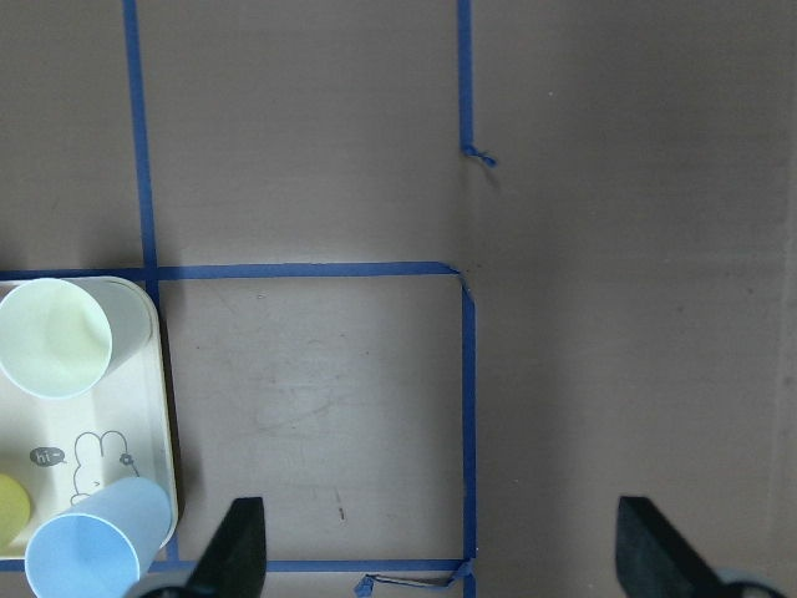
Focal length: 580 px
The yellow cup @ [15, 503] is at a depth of 45 centimetres.
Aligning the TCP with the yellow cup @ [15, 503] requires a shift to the left.
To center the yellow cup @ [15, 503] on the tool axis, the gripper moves 31 centimetres to the left and 13 centimetres down.
